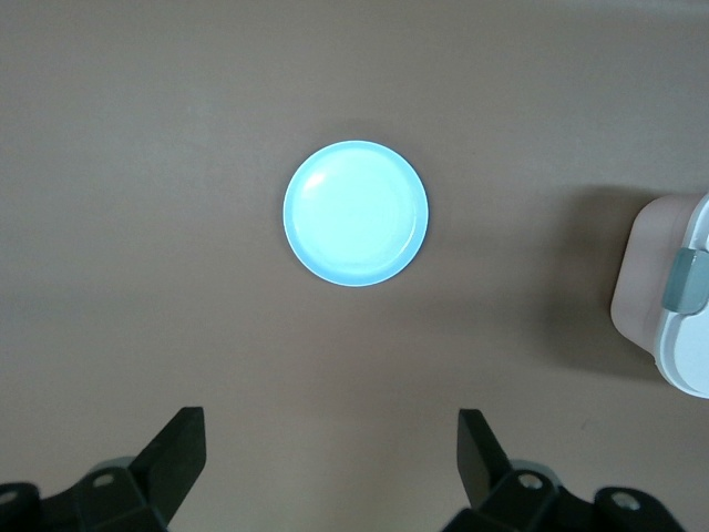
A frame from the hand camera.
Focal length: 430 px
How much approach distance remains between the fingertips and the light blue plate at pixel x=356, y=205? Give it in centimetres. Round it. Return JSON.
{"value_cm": 41}
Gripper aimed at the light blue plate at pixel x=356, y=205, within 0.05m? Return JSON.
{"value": false}
